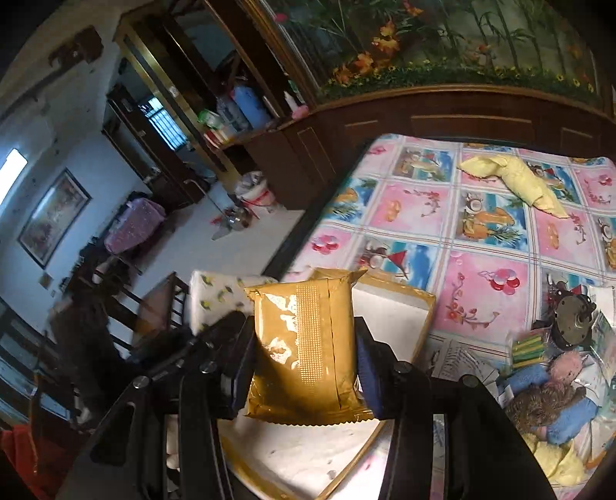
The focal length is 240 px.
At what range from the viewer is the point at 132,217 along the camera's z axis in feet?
8.920

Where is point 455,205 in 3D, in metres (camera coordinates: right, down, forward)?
(0.256, -0.093, 0.338)

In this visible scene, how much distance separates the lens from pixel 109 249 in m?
2.506

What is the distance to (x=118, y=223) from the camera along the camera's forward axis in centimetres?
276.9

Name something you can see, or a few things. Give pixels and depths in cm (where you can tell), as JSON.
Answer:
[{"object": "patterned tablecloth", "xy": [481, 246], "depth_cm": 27.5}, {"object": "gold foil packet", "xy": [303, 346], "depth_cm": 9.7}, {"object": "yellow cloth", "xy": [516, 181]}, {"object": "blue cloth", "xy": [569, 419]}, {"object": "tissue pack", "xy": [216, 304], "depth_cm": 18.7}]

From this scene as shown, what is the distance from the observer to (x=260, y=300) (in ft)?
0.344

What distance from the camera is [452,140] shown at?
0.443 m

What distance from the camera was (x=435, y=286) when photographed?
0.918 feet

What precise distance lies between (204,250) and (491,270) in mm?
2424

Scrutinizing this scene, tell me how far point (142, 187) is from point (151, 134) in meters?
1.577

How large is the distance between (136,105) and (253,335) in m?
3.951

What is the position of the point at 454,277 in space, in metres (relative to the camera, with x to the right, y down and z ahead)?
(0.200, 0.023, 0.272)

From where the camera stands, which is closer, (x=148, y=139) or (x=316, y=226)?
(x=316, y=226)

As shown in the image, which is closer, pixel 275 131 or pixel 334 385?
pixel 334 385

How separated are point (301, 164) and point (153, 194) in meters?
3.547

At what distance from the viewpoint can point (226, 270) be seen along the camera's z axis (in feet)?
6.146

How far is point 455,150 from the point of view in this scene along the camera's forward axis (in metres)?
0.418

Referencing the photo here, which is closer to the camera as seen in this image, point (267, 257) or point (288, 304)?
point (288, 304)
